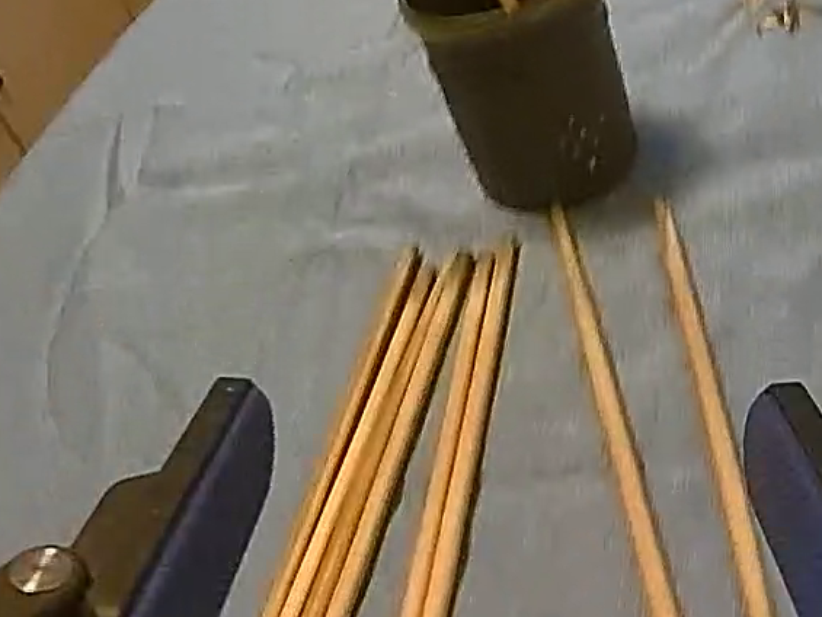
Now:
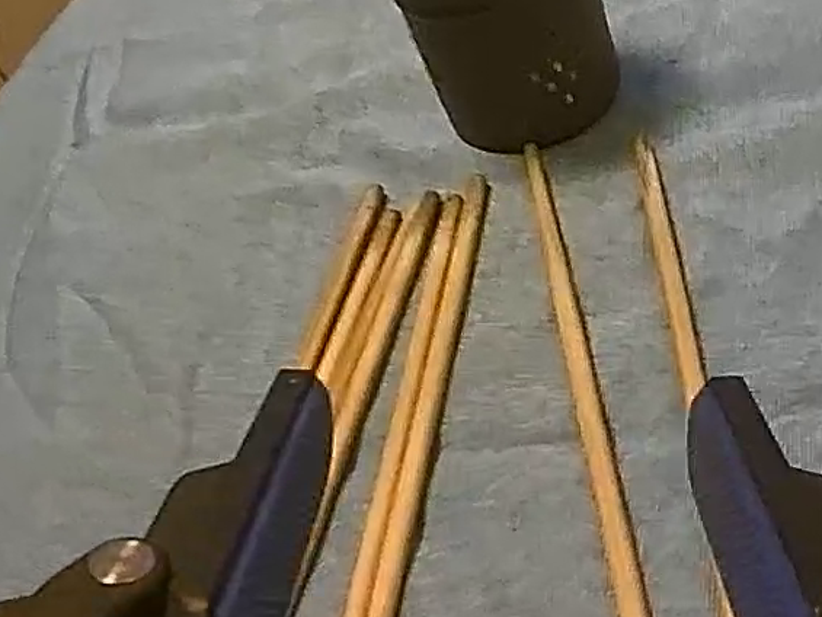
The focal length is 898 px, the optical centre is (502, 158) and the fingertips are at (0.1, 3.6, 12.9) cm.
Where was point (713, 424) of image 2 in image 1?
[776, 436]
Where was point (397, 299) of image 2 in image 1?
[436, 347]
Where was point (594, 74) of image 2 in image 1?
[615, 140]
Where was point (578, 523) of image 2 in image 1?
[612, 545]
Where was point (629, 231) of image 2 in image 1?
[651, 281]
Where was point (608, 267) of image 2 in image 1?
[633, 314]
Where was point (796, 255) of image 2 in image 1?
[805, 299]
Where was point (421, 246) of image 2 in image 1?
[457, 299]
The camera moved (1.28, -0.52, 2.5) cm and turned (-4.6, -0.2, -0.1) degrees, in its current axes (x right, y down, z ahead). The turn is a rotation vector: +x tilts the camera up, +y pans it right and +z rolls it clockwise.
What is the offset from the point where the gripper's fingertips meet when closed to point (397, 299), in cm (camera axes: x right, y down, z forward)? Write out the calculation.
In image 1: (436, 347)
Lens distortion: small
Corrected for the turn = (436, 347) rotated by (4.6, 0.2, 0.1) degrees = (440, 273)
Parallax in x = 440 - 397 = 43 px
Pixels from centre = 440 - 502 = -62 px
Depth = (focal length * move right - pixels from centre * move ahead) / parallax = (898 * 1.28 - (-62) * 2.5) / 43 = (1149.44 - (-155)) / 43 = 1304.44 / 43 = 30.3 cm
Right of the camera = (x - centre x) * depth / focal length = (397 - 502) * 30.3 / 898 = -3.5 cm
Down from the camera = (y - centre y) * depth / focal length = (299 - 158) * 30.3 / 898 = 4.8 cm
From the fingertips = (right, down, depth) - fingertips = (-3.5, 4.8, 30.3) - (0.1, 3.6, 12.9) = (-3.6, 1.2, 17.4) cm
Is that point where the fingertips would close? no
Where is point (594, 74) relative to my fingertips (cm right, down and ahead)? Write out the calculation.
In image 1: (615, 140)
Lens distortion: small
Corrected for the turn = (615, 140) rotated by (4.6, 0.2, 0.1) degrees = (619, 68)
Parallax in x = 619 - 594 = 25 px
Pixels from centre = 619 - 502 = 117 px
Depth = (focal length * move right - pixels from centre * move ahead) / parallax = (898 * 1.28 - 117 * 2.5) / 25 = (1149.44 - 292.5) / 25 = 856.94 / 25 = 34.3 cm
Right of the camera = (x - centre x) * depth / focal length = (594 - 502) * 34.3 / 898 = 3.5 cm
Down from the camera = (y - centre y) * depth / focal length = (74 - 158) * 34.3 / 898 = -3.2 cm
From the fingertips = (right, down, depth) - fingertips = (3.5, -3.2, 34.3) - (0.1, 3.6, 12.9) = (3.4, -6.8, 21.4) cm
Is that point where the fingertips would close? no
